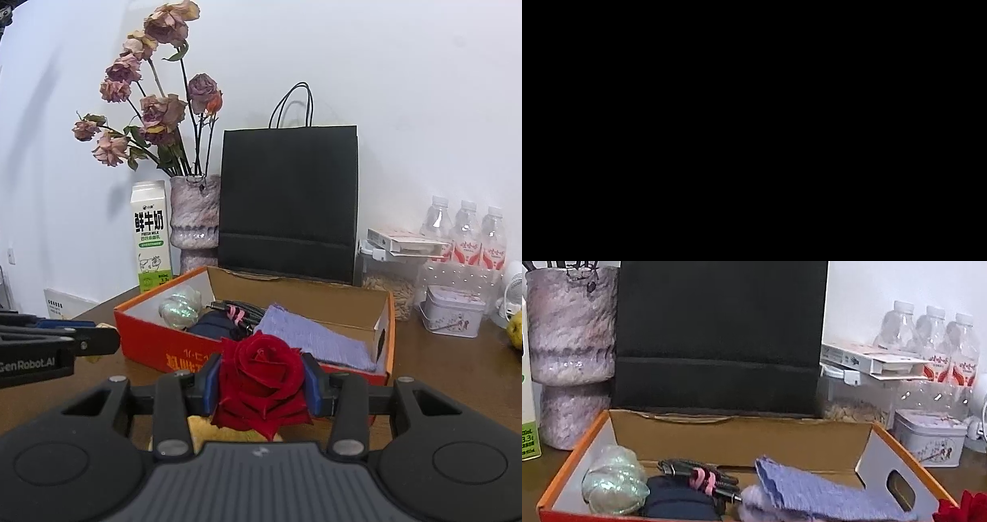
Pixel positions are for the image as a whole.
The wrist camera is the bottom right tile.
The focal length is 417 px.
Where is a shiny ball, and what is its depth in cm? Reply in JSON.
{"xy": [615, 488], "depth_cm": 35.4}
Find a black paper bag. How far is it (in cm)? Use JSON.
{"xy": [722, 318], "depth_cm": 48.8}
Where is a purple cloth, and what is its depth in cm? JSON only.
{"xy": [825, 499], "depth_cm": 35.8}
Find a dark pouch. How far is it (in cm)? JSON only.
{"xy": [681, 505], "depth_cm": 36.9}
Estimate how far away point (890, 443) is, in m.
0.443
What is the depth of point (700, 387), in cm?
51.8
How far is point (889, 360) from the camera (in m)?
0.465
